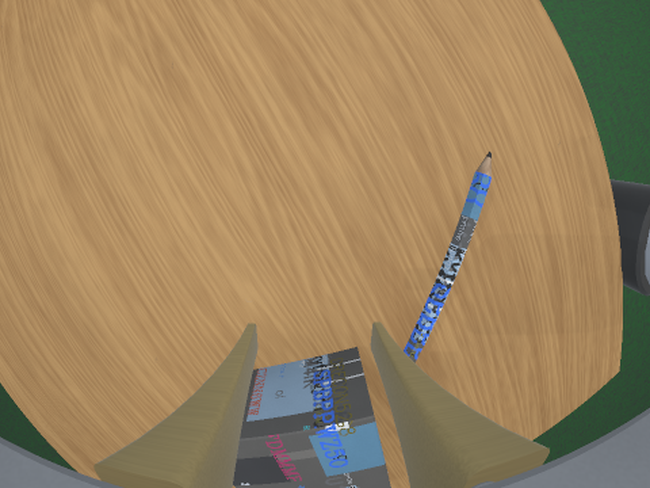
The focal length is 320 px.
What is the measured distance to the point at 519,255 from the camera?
0.555 feet

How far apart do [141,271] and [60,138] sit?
10.0 centimetres

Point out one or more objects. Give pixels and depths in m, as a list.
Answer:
- box (310, 427): 0.122 m
- pencil (451, 259): 0.157 m

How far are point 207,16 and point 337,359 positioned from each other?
199mm

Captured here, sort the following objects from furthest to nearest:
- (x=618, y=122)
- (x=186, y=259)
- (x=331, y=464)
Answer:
1. (x=618, y=122)
2. (x=186, y=259)
3. (x=331, y=464)

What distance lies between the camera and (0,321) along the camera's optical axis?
165mm

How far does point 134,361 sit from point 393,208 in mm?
187

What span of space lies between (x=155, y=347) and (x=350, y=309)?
0.404ft

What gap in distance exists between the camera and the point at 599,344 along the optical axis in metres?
0.19

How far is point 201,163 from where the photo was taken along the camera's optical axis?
0.15 metres

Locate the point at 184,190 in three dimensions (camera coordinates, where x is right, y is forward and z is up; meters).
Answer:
(-0.072, 0.152, 0.028)

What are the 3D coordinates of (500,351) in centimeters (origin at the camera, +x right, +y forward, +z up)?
(11.9, 18.5, -7.2)

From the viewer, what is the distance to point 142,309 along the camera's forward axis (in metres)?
0.17

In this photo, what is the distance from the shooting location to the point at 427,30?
0.14 m

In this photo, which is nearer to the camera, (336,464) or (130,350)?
(336,464)

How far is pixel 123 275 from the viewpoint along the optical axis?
161 millimetres

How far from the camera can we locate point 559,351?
0.19m

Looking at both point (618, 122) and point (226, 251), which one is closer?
point (226, 251)
